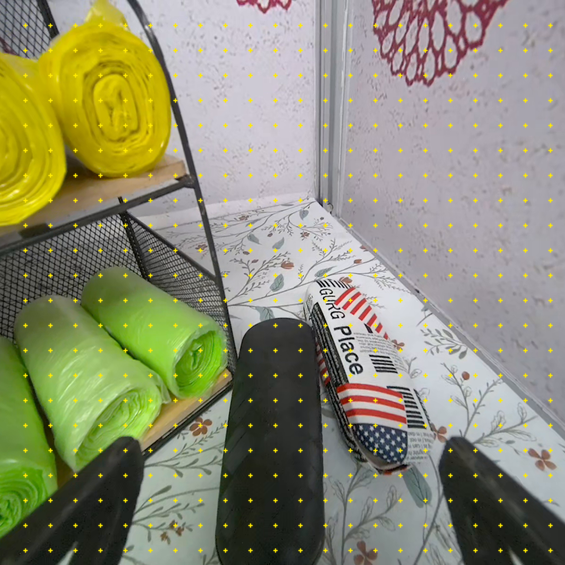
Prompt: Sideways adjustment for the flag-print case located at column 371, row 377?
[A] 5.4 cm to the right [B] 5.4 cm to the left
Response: [A] 5.4 cm to the right

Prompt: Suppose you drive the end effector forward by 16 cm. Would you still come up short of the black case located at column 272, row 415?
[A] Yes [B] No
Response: [B] No

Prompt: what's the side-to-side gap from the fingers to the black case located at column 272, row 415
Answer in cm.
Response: 1.2 cm to the left

